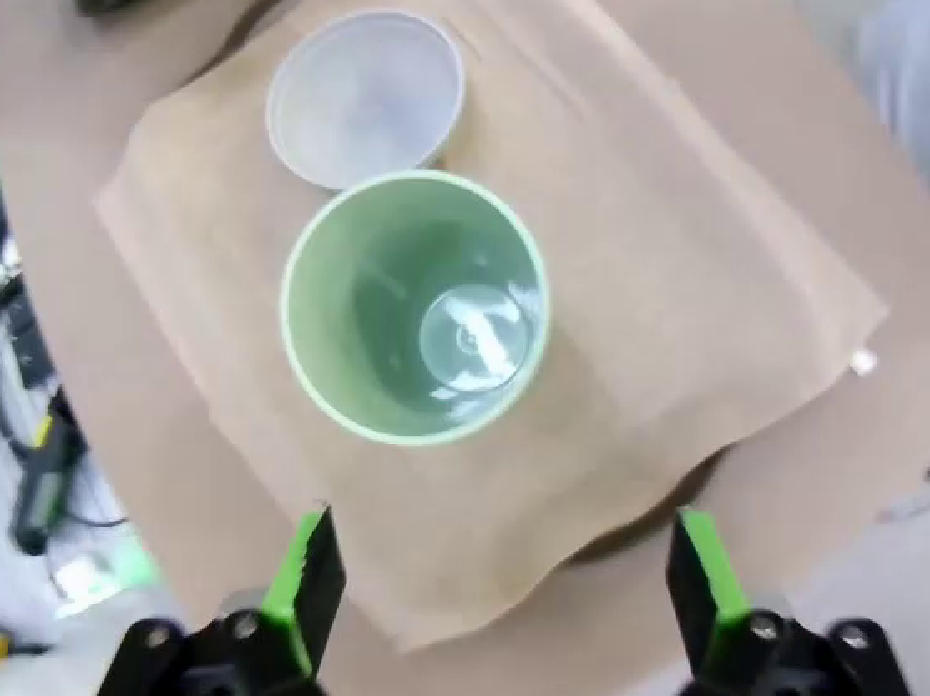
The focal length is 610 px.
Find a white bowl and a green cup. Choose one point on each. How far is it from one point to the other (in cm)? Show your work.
White bowl: at (364, 95), depth ≈ 32.8 cm
Green cup: at (414, 309), depth ≈ 32.1 cm
Offset in the image plane ≈ 13.2 cm
Depth offset = 32.8 - 32.1 = 0.7 cm
Distance = √(offset in the image plane² + depth offset²) = √(13.2² + 0.7²) = 13.2 cm
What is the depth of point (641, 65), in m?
0.342
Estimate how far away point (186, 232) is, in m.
0.350
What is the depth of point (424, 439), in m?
0.180
